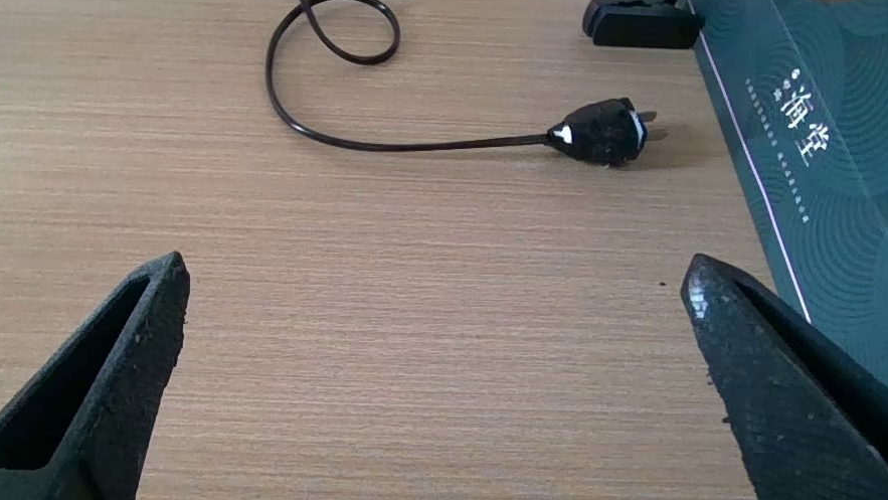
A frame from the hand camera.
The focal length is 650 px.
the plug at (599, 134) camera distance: 34.4 centimeters
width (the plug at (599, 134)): 3.6 centimeters
